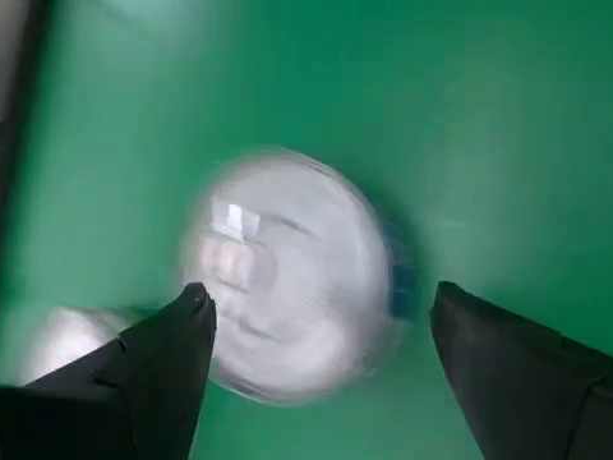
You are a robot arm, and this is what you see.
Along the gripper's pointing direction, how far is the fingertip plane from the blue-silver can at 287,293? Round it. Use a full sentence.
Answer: Moving straight along its axis, the tool tip reaches the level of the blue-silver can at 287,293 after 4 cm.
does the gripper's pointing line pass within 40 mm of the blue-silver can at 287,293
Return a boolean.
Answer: true
